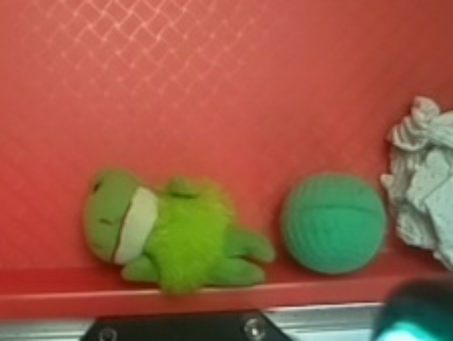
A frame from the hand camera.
- If the teal knitted ball were nudged toward the picture's centre line, which way would it travel, right or left?
= left
- To place a cup beside the teal knitted ball on the side away from the green plush frog, should it go left or right of the teal knitted ball in the image?
= right
